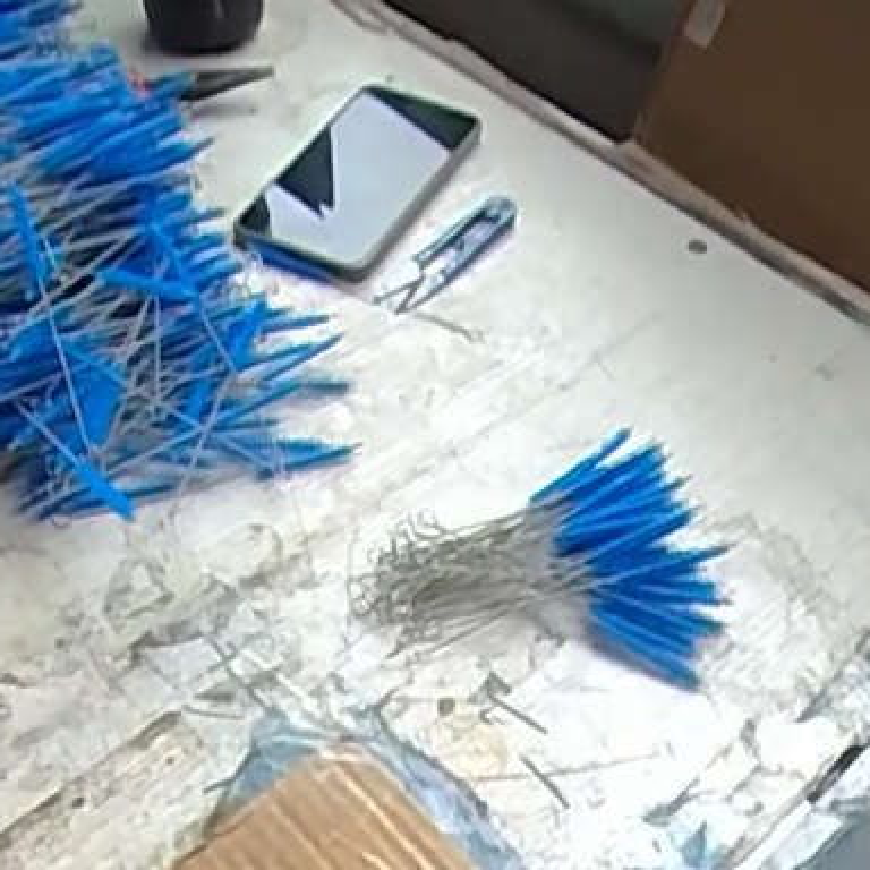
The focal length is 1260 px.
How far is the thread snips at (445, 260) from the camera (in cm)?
65.1
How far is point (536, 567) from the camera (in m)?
0.482
